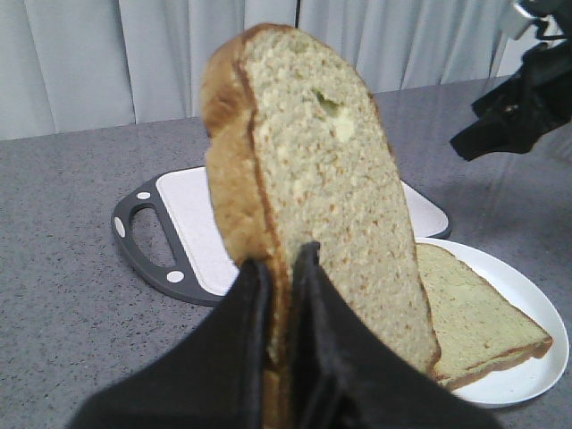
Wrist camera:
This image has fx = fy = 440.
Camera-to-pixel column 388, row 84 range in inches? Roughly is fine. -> Roughly 36 in
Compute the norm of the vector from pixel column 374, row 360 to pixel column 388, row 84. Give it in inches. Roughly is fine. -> Roughly 35 in
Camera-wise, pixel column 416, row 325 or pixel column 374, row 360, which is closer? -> Pixel column 374, row 360
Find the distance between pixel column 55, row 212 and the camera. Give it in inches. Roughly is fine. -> Roughly 19 in
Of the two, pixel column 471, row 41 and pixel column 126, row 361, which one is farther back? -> Pixel column 471, row 41
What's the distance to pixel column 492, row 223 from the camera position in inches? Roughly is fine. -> Roughly 21 in
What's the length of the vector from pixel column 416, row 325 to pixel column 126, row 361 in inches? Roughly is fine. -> Roughly 10 in
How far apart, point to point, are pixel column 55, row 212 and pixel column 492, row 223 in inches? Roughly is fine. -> Roughly 20 in
